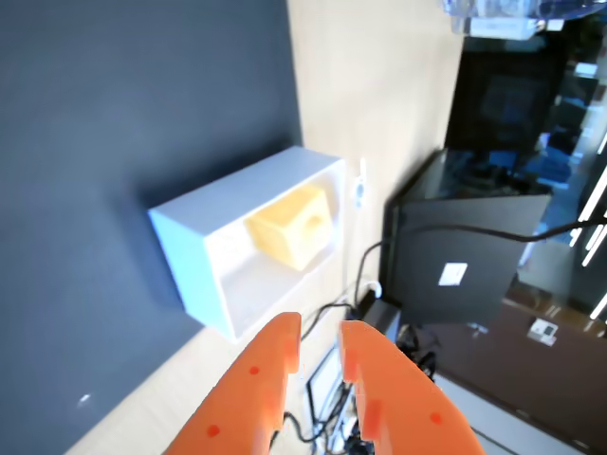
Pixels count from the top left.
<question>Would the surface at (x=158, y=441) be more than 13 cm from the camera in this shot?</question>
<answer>Yes.</answer>
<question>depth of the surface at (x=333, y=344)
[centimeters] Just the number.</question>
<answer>56.9</answer>
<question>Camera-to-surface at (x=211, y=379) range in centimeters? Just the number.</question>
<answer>32.5</answer>
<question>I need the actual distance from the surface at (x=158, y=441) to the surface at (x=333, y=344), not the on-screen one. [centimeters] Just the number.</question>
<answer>33.1</answer>
